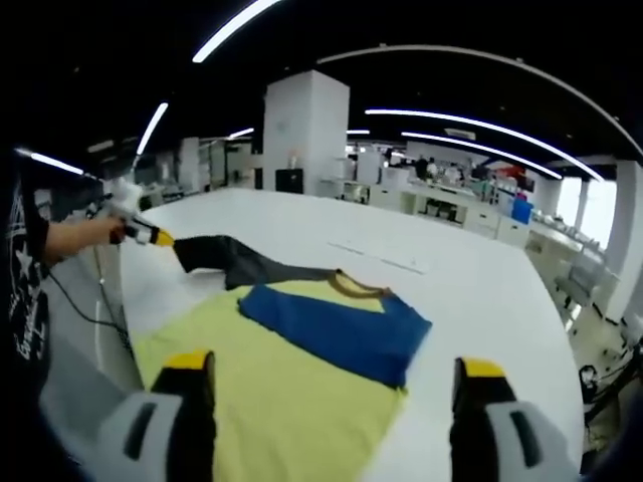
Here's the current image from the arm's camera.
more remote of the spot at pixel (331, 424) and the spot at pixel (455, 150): the spot at pixel (455, 150)
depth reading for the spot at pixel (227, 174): 5.12 m
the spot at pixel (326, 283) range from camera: 0.43 m
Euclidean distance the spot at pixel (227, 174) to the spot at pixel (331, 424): 6.30 m
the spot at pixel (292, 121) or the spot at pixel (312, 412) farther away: the spot at pixel (292, 121)
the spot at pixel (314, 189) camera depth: 2.91 m
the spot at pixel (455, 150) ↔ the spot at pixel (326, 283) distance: 6.99 m
